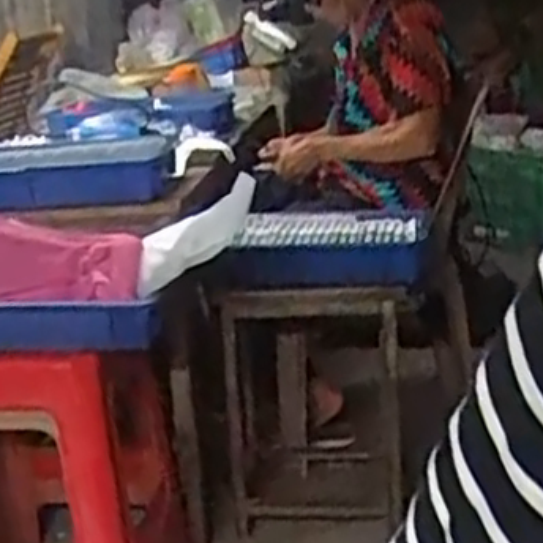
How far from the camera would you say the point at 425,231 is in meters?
1.74

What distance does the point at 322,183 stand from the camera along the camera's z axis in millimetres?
1882

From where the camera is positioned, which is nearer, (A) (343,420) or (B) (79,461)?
(B) (79,461)

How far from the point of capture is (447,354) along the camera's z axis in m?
2.14

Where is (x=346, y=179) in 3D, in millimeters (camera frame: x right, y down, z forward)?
(139, -172, 1883)

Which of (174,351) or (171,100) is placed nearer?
(174,351)

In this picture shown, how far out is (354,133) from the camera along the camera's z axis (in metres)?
1.90

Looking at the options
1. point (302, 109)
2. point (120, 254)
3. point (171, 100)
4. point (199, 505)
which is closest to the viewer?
point (120, 254)

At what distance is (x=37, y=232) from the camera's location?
1425 millimetres

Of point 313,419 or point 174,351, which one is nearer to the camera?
point 174,351

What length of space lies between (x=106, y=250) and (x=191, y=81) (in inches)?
44.70

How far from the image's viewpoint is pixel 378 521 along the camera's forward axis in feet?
5.73

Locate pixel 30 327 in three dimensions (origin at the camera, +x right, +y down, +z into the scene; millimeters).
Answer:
(-323, 75, 1332)

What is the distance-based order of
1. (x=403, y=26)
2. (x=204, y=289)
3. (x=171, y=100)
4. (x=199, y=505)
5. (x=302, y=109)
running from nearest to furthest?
(x=204, y=289) < (x=199, y=505) < (x=403, y=26) < (x=171, y=100) < (x=302, y=109)

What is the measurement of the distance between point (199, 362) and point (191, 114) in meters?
0.71

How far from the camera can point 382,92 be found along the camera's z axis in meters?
1.90

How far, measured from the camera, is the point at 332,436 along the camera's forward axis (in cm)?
205.8

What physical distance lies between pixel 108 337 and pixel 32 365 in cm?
10.9

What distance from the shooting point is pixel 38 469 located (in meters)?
1.67

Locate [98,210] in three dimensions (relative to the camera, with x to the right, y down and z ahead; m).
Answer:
(-0.264, -0.093, 1.520)

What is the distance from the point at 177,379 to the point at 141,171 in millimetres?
346

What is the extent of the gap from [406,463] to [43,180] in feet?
2.91

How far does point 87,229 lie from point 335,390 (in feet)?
2.70
